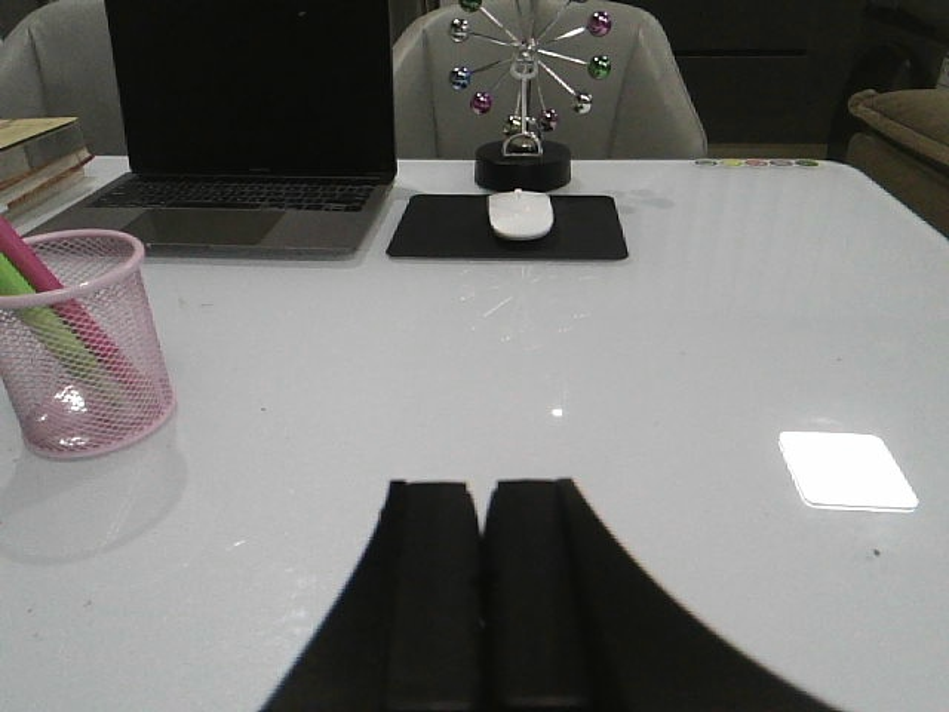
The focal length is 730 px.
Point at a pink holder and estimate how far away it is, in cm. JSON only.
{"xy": [77, 353], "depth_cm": 37.2}
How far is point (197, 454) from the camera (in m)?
0.400
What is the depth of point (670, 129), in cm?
91.6
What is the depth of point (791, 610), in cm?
30.5
